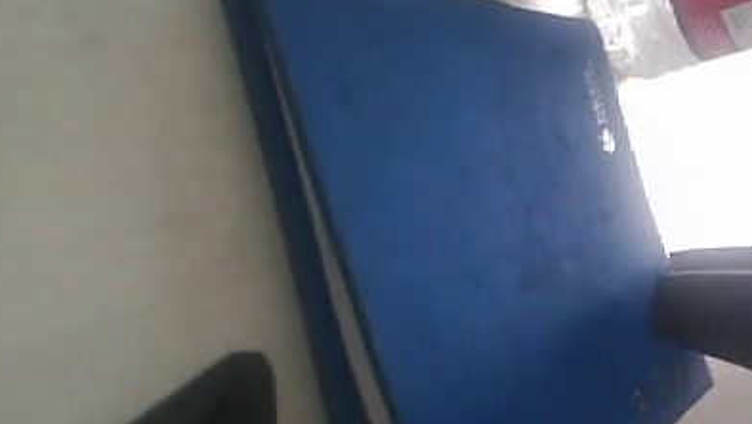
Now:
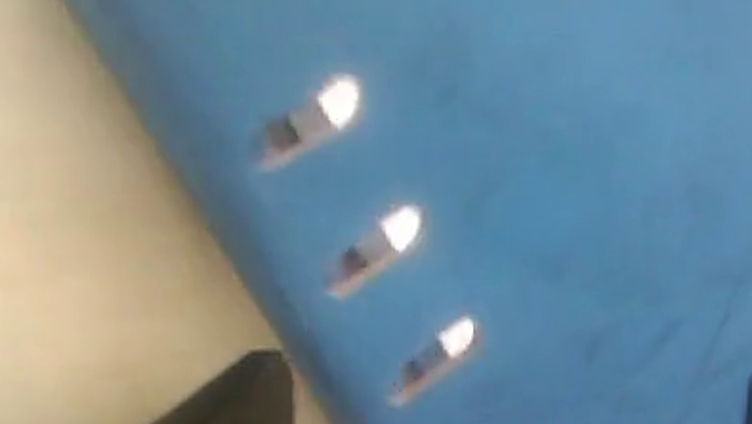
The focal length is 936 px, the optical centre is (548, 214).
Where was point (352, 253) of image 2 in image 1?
moved
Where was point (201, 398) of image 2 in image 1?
on the gripper
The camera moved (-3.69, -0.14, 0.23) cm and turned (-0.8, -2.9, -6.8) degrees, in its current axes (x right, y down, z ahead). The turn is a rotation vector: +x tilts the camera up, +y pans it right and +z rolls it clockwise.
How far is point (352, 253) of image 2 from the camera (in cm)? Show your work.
Match in image 1: it moved, so can't triangulate
Estimated depth ≈ 12.1 cm
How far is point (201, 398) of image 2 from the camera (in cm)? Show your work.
Match in image 1: it moves with the camera, so can't triangulate
Estimated depth ≈ 9.9 cm
